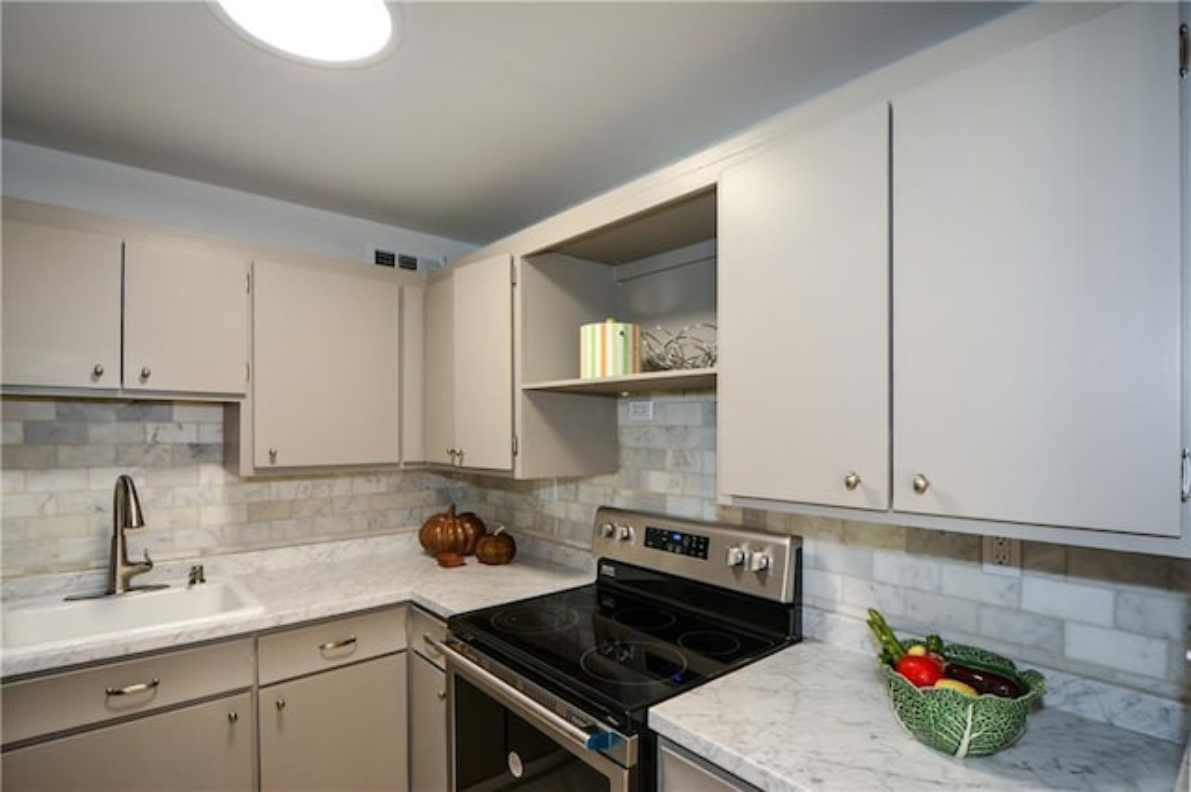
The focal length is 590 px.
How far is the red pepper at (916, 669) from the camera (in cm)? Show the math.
Edges: (894, 670), (943, 670)
Physical span ≈ 9.3 cm
Span in pixels = 943 - 894 = 49 px
Depth = focal length × physical span / span in pixels = 590 × 9.3 / 49 = 112.0 cm
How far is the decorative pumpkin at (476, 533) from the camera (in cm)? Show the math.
Edges: (466, 511), (474, 555)
Physical span ≈ 19.2 cm
Span in pixels = √((474 - 466)² + (555 - 511)²) = 45 px
Depth = focal length × physical span / span in pixels = 590 × 19.2 / 45 = 251.7 cm
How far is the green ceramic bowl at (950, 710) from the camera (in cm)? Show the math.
Edges: (888, 691), (1045, 691)
Physical span ≈ 26.7 cm
Span in pixels = 1045 - 888 = 157 px
Depth = focal length × physical span / span in pixels = 590 × 26.7 / 157 = 100.3 cm
